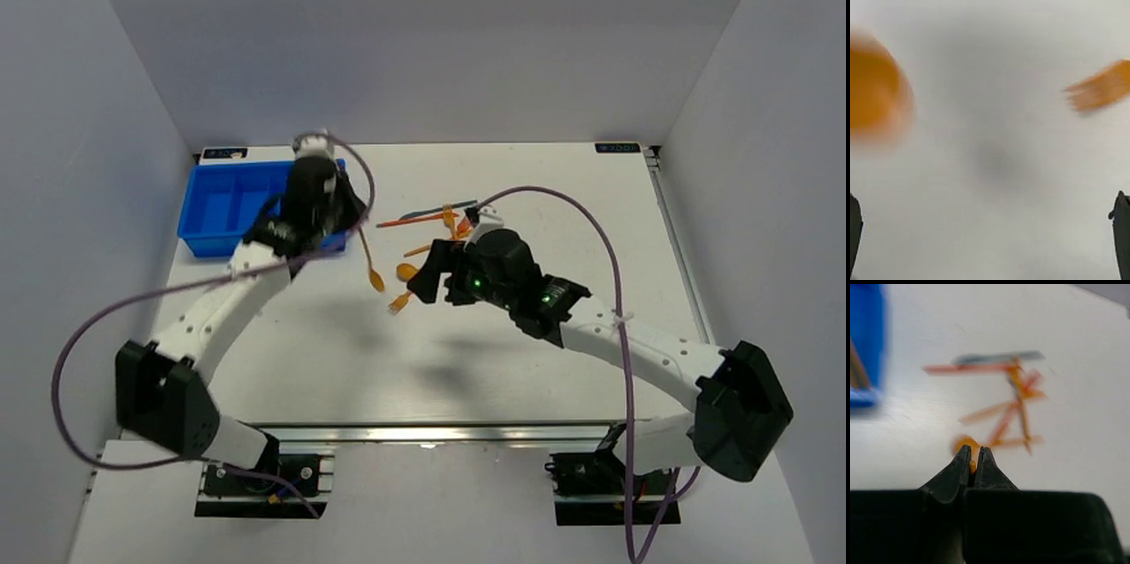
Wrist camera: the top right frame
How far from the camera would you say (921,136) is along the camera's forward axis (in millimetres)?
409

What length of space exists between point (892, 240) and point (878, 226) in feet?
0.073

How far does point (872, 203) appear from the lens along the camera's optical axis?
0.436 metres

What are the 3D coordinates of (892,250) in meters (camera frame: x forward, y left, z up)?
(0.416, 0.085, -0.097)

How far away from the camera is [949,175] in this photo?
387 millimetres

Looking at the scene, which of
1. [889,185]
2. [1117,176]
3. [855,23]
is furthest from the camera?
[855,23]

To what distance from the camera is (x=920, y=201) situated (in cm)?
40.2

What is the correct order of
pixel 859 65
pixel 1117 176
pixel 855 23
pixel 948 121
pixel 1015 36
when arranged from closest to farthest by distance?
pixel 859 65 → pixel 1117 176 → pixel 1015 36 → pixel 948 121 → pixel 855 23

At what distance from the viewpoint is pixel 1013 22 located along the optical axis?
1.198ft

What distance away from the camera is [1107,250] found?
304mm

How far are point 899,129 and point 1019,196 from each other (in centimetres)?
13.7

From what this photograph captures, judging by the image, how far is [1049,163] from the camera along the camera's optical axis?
33.5cm

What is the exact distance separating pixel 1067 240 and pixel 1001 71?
0.138 metres

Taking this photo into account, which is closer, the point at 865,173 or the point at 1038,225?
the point at 1038,225

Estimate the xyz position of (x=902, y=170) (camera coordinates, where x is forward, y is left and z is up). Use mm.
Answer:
(418, 77, -27)

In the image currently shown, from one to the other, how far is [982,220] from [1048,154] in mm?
76

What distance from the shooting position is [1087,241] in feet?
1.025

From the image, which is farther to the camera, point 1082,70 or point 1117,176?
point 1082,70

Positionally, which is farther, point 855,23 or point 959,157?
point 855,23

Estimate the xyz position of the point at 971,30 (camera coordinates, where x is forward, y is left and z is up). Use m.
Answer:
(0.388, 0.015, 0.089)

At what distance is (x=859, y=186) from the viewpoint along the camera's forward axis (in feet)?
1.474

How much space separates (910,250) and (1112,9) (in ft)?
0.824

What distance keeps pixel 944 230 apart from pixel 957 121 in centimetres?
9.0
